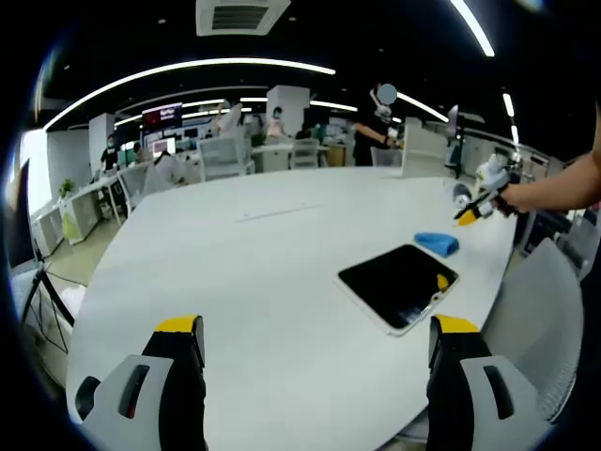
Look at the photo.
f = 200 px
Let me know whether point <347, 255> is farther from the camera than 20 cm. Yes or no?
yes

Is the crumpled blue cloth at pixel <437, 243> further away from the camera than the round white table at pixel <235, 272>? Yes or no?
yes

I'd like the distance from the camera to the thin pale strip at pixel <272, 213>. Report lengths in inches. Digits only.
23.7

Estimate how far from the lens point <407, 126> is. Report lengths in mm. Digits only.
1027

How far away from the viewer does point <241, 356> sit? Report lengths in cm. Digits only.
20.5

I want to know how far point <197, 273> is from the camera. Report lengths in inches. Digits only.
13.4

